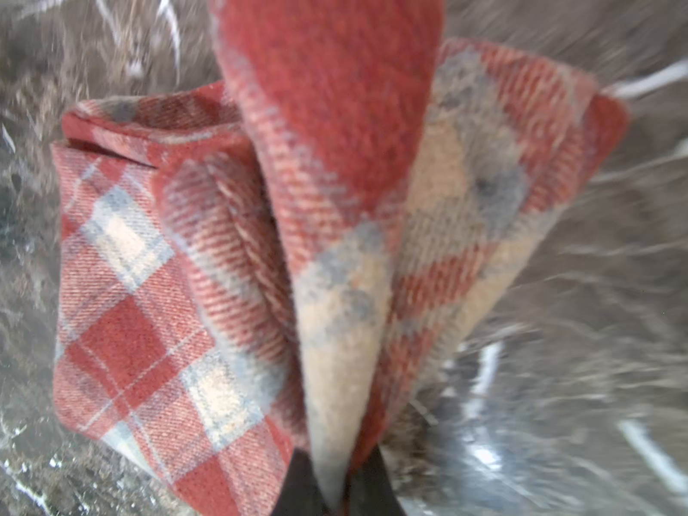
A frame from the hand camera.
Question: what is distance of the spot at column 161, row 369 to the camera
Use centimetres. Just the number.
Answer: 15.5

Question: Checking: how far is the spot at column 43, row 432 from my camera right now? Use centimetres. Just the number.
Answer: 28.6

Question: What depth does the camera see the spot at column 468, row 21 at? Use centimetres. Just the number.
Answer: 12.3

